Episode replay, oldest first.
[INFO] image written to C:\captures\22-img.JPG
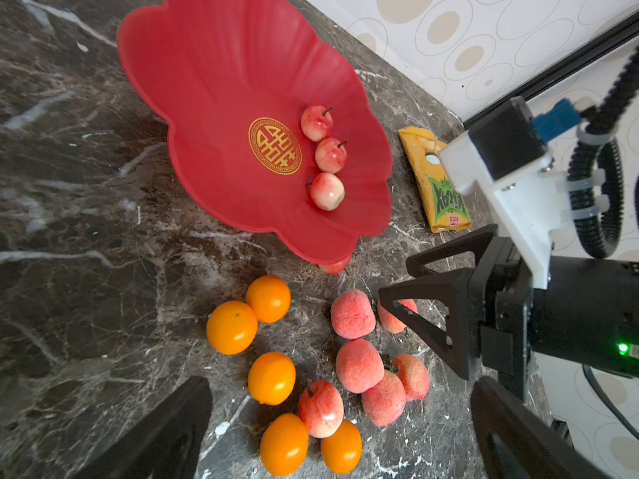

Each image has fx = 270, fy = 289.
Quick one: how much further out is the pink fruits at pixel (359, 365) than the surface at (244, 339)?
1.7 inches.
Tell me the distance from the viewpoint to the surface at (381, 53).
20.0 inches.
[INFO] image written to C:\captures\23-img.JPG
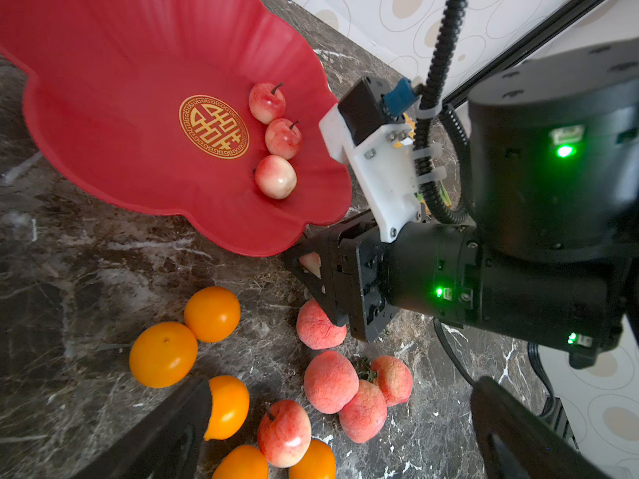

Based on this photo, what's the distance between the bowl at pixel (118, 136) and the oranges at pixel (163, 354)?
5.4 inches.
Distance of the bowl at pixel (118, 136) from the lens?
7.4 inches.
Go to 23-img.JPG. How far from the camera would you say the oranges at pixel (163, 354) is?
6.0 inches.
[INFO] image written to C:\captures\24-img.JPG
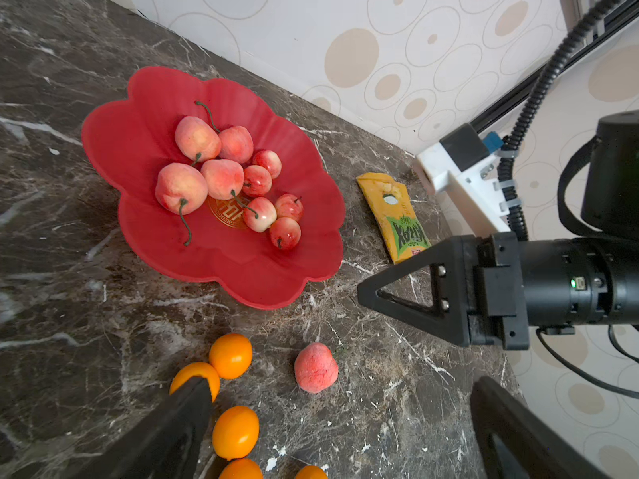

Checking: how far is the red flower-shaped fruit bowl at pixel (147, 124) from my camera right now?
10.1 inches.
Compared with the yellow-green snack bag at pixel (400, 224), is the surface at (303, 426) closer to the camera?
Yes.
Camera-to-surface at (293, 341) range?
11.5 inches.
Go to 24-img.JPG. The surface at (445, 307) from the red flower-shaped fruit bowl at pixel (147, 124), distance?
11.5 inches.
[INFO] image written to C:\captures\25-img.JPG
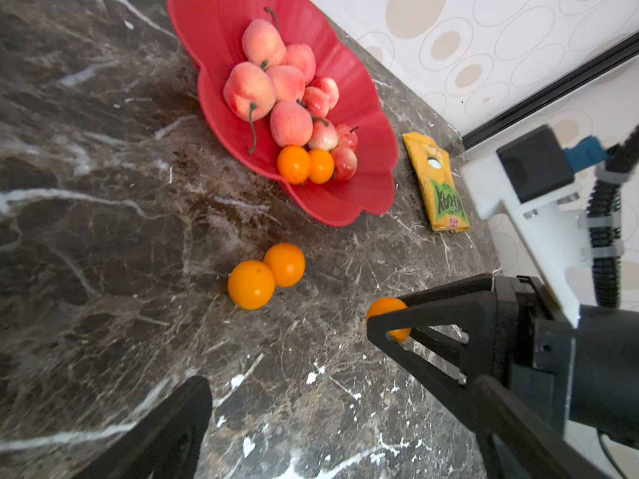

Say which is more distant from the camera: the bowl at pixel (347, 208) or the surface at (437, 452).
The surface at (437, 452).
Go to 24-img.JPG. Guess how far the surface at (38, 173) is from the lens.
8.8 inches.
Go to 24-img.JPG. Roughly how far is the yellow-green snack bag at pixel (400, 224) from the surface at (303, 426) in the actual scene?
13.9 inches.
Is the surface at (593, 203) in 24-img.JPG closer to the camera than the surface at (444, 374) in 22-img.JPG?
Yes.
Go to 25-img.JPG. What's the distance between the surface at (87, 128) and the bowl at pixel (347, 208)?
7.6 inches.
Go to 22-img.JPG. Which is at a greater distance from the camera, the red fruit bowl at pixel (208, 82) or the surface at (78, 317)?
The red fruit bowl at pixel (208, 82).
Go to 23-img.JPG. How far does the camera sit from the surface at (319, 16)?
17.6 inches.
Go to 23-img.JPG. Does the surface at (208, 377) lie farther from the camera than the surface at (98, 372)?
Yes.
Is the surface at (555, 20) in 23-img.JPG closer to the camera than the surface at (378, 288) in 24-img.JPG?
No.
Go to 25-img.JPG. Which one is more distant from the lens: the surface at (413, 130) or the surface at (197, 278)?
The surface at (413, 130).
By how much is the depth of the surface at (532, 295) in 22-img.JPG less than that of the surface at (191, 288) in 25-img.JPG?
2.1 inches.
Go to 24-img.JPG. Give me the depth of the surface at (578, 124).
22.2 inches.
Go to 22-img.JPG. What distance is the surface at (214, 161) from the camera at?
8.9 inches.
